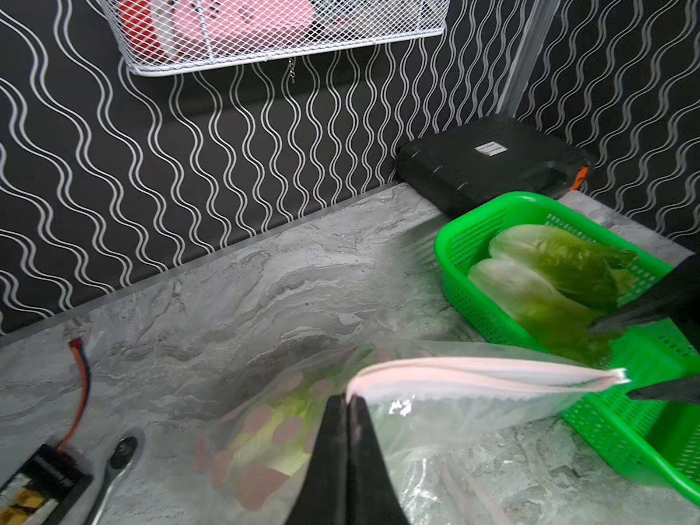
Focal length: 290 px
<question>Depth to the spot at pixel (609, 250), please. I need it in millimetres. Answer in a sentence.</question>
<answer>I'd estimate 390 millimetres.</answer>
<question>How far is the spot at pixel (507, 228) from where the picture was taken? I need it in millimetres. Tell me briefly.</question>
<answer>533 millimetres from the camera.</answer>
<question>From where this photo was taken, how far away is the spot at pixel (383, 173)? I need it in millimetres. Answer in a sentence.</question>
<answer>The depth is 695 millimetres.</answer>
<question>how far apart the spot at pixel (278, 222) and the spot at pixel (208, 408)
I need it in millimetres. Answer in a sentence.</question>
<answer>The distance is about 344 millimetres.</answer>
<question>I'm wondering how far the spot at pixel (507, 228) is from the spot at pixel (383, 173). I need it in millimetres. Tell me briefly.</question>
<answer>Straight line: 301 millimetres.</answer>
